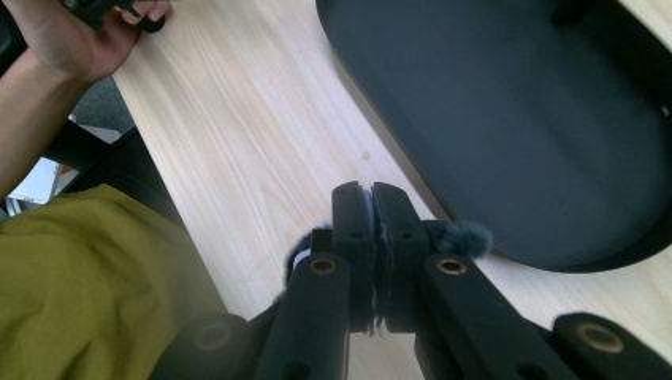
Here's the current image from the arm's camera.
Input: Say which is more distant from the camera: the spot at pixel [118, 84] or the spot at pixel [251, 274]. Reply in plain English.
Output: It's the spot at pixel [118, 84].
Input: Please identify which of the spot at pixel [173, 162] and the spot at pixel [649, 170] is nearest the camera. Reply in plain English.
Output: The nearer one is the spot at pixel [649, 170].
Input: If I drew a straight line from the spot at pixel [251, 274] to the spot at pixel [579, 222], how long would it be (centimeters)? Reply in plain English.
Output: approx 22.6 cm
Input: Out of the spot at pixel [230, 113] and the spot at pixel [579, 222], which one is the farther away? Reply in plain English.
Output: Farther: the spot at pixel [230, 113]
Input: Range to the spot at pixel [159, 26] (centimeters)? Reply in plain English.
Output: The spot at pixel [159, 26] sits about 30.7 cm away.
